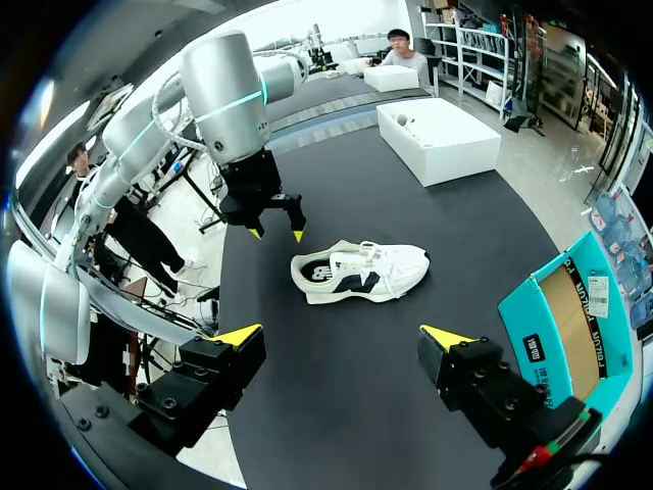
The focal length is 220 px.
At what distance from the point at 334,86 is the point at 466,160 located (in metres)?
1.558

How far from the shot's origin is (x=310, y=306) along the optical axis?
47.8cm

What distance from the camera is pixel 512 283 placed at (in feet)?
1.261

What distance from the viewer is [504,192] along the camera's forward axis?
1.706 ft

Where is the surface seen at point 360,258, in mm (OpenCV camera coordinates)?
(36, 14, 406)

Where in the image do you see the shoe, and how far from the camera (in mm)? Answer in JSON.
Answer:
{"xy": [357, 270], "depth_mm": 405}

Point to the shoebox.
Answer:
[566,317]

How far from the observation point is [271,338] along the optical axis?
454mm

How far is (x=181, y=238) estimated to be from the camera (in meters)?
2.118

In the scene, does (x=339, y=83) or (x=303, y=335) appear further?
(x=339, y=83)

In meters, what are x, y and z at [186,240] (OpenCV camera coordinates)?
(-1.848, -0.128, 2.058)

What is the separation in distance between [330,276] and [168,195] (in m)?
4.409

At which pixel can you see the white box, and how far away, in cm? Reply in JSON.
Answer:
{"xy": [439, 138], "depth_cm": 65.3}

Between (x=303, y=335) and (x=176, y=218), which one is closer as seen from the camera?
(x=303, y=335)

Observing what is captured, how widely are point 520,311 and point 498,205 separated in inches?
13.93

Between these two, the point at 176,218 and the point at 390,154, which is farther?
the point at 176,218

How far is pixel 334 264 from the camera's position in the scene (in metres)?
0.408

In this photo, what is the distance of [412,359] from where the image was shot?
1.205ft

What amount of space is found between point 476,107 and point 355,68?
2.285 meters

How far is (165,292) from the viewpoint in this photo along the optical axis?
151.4 cm
